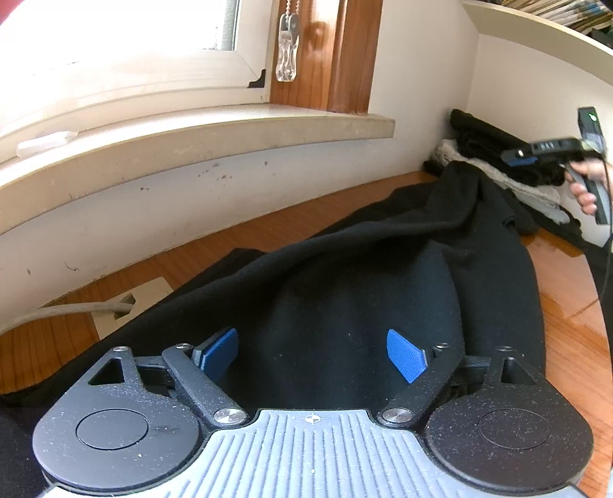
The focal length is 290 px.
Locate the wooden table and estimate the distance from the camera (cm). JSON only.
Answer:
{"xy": [268, 226], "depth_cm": 30.0}

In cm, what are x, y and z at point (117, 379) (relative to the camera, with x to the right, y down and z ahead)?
(-5.9, 3.6, 6.5)

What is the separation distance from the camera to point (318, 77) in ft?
0.950

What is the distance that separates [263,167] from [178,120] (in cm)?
11.0

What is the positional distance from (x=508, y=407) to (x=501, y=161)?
675mm

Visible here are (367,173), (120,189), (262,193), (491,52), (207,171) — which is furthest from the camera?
(491,52)

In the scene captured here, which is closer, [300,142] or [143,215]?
[143,215]

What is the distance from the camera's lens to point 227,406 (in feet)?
0.181

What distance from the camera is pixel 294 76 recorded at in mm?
299

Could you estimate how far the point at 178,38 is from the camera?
0.227 m

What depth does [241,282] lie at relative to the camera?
0.482 feet

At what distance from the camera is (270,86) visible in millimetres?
338

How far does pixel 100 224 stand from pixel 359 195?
336mm

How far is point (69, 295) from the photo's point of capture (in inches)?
6.68

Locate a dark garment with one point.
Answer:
[345,275]

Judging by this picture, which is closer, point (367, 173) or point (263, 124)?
point (263, 124)

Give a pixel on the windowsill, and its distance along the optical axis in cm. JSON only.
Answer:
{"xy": [190, 145], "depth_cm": 17.2}

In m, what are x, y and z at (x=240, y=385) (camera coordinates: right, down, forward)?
(-0.032, 0.055, 0.114)

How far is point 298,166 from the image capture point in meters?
0.321

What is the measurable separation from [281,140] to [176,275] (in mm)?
146
